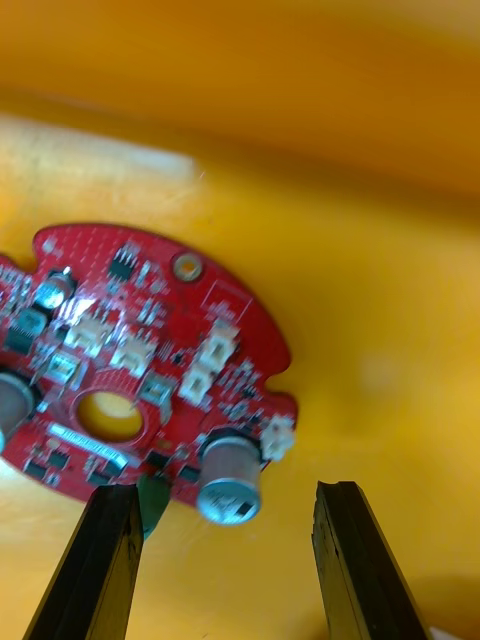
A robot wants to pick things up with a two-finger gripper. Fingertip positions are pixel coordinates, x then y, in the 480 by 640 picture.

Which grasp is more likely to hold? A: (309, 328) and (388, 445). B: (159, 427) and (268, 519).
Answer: B

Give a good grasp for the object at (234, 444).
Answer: [[200, 412], [282, 495]]

